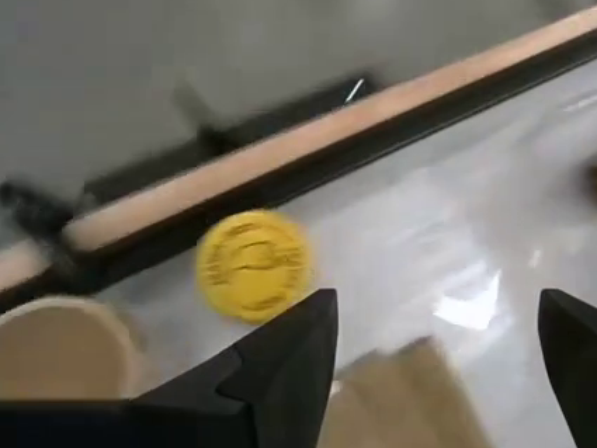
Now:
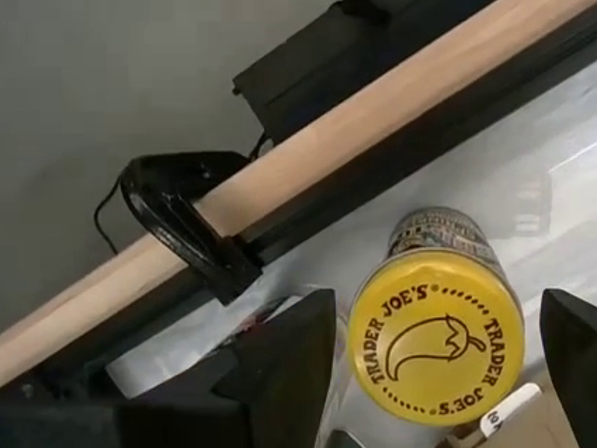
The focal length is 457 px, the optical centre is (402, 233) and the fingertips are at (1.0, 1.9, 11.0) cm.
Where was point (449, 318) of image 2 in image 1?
[266, 242]
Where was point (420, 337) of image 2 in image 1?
[246, 255]
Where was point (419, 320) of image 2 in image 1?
[246, 244]
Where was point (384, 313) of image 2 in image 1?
[221, 240]
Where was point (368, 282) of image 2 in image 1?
[209, 231]
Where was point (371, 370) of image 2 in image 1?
[211, 277]
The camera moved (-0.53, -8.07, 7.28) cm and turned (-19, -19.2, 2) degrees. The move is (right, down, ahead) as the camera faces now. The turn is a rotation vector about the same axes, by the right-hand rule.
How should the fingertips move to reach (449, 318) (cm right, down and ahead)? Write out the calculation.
In image 1: (266, 242)
Lens distortion: small
With the camera's turn undone = (266, 242) rotated by (19, 19.2, -2) degrees = (419, 89)
Parallax in y = 89 − 318 = -229 px
Pixels from centre = 89 − 233 = -144 px
Depth = (focal length × move down − pixels from centre × move ahead) ÷ parallax = (457 × (-8.07) − (-144) × 7.28) ÷ (-229) = (-3687.99 − (-1048.32)) ÷ (-229) = -2639.67 ÷ (-229) = 11.5 cm
Right of the camera = (x − centre x) × depth ÷ focal length = (449 − 402) × 11.5 ÷ 457 = 1.2 cm
Down from the camera = (y − centre y) × depth ÷ focal length = (318 − 233) × 11.5 ÷ 457 = 2.1 cm
From the fingertips = (right, down, depth) − fingertips = (1.2, 2.1, 11.5) − (1.0, 1.9, 11.0) = (0.2, 0.2, 0.5) cm
Between the fingers? yes
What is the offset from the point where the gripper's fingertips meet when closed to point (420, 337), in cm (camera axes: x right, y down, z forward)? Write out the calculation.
In image 1: (246, 255)
Lens distortion: small
With the camera's turn undone = (246, 255) rotated by (19, 19.2, -2) degrees = (402, 104)
Parallax in y = 104 − 337 = -233 px
Pixels from centre = 104 − 233 = -129 px
Depth = (focal length × move down − pixels from centre × move ahead) ÷ parallax = (457 × (-8.07) − (-129) × 7.28) ÷ (-233) = (-3687.99 − (-939.12)) ÷ (-233) = -2748.87 ÷ (-233) = 11.8 cm
Right of the camera = (x − centre x) × depth ÷ focal length = (420 − 402) × 11.8 ÷ 457 = 0.5 cm
Down from the camera = (y − centre y) × depth ÷ focal length = (337 − 233) × 11.8 ÷ 457 = 2.7 cm
From the fingertips = (right, down, depth) − fingertips = (0.5, 2.7, 11.8) − (1.0, 1.9, 11.0) = (-0.5, 0.8, 0.8) cm
Between the fingers? maybe
